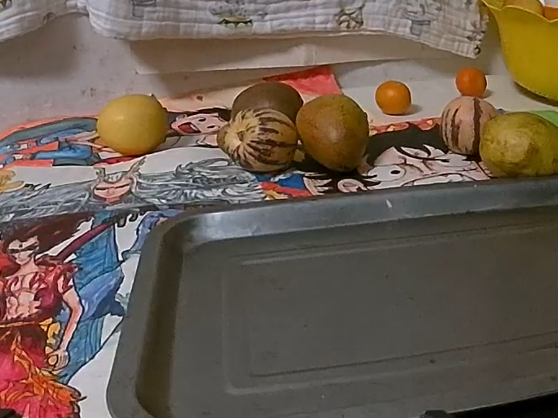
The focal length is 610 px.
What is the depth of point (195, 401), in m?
0.246
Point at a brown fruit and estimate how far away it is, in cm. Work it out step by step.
Location: (333, 132)
Endpoints: (300, 139), (369, 127)
Span in pixels = √((369 - 300)² + (139 - 127)²) = 70 px
Actual span ≈ 5.3 cm
Distance from the camera = focal length × actual span / span in pixels = 610 × 5.3 / 70 = 46.2 cm
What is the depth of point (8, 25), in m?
0.552
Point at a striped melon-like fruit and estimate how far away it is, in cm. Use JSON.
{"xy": [259, 138], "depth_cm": 43.6}
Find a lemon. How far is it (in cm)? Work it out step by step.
Location: (131, 123)
Endpoints: (96, 125), (170, 125)
Span in pixels = 170 - 96 = 74 px
Actual span ≈ 6.6 cm
Distance from the camera = focal length × actual span / span in pixels = 610 × 6.6 / 74 = 54.4 cm
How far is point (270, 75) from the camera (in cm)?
65.3
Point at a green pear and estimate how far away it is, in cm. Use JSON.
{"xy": [529, 143], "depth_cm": 36.8}
